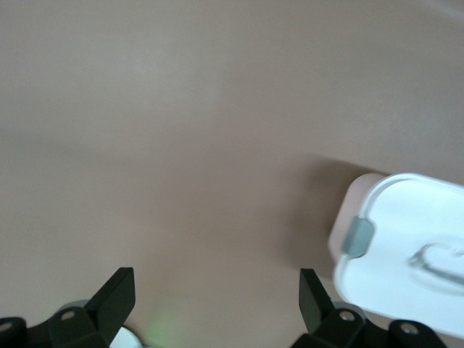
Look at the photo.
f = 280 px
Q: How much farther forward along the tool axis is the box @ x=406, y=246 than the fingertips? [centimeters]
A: 27.3 cm
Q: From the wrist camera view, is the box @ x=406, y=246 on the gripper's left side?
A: no
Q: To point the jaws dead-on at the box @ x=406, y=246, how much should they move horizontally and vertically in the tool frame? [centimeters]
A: 28.3 cm right, 7.2 cm down
